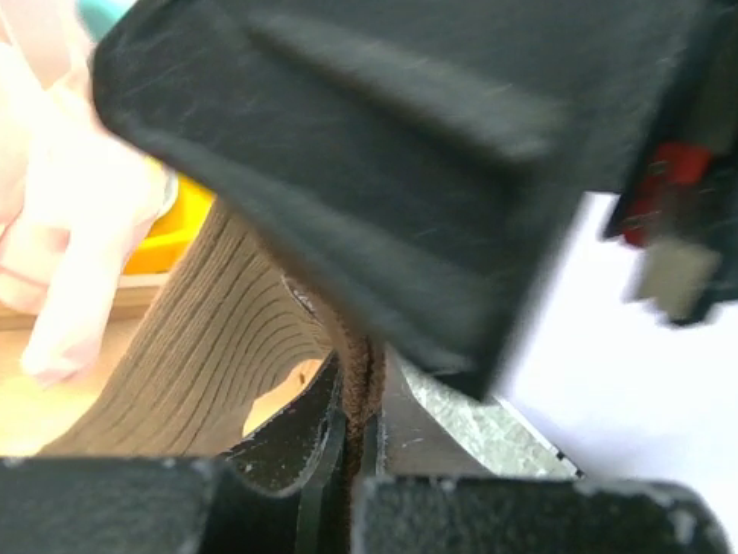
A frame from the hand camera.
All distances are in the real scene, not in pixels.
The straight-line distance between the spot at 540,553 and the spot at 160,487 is 2 centimetres.
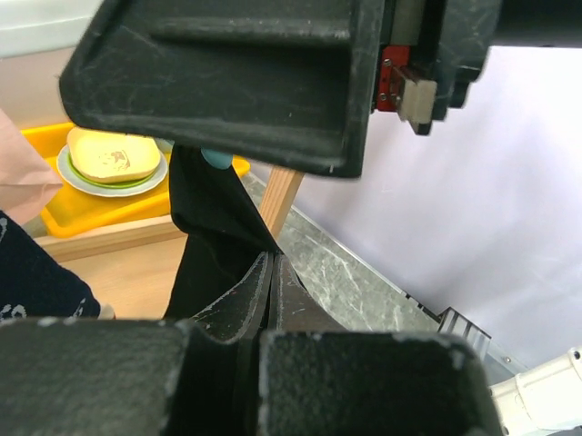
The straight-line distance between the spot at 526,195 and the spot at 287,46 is 59 centimetres.
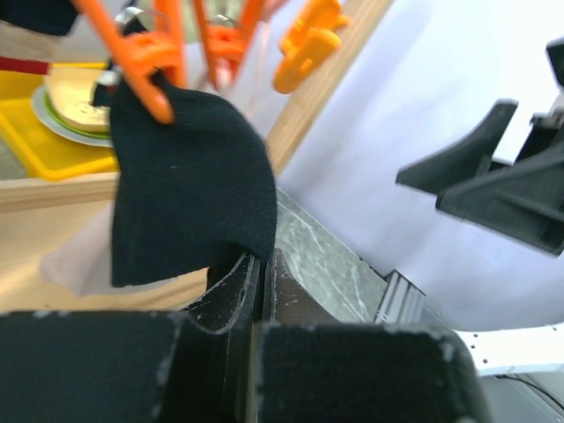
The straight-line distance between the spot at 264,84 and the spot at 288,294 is 73 centimetres.
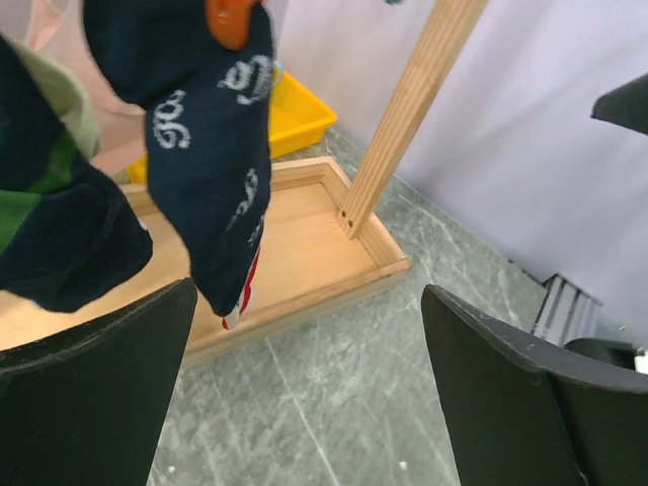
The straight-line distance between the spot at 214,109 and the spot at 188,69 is 2 centimetres.
